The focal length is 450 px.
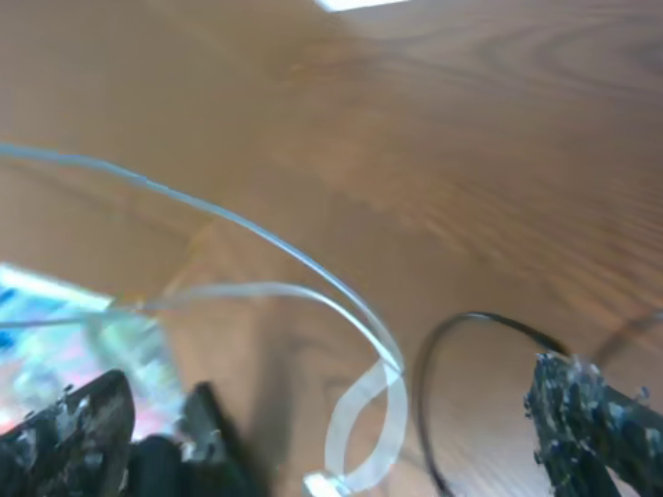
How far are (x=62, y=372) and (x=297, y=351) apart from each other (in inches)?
27.53

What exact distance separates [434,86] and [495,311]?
34.6cm

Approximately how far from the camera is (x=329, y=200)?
27.65 inches

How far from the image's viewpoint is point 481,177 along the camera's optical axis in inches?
20.00

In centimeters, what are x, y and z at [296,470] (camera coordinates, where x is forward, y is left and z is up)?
(53.7, 4.3, -26.7)

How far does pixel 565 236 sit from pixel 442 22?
0.419 meters

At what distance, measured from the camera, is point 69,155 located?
0.847m

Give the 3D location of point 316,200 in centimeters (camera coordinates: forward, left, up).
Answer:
(72.8, 2.4, 7.7)

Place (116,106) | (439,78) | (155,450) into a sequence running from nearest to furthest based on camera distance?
(155,450) → (439,78) → (116,106)

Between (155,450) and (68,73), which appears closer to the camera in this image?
(155,450)

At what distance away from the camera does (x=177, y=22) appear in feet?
2.798

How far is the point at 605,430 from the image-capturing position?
7.1 cm

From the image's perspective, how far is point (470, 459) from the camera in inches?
15.63

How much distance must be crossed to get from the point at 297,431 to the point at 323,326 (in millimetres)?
135

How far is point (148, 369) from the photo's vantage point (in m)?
1.095

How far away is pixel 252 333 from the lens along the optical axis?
2.342 ft

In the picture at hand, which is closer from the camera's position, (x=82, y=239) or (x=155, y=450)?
(x=155, y=450)
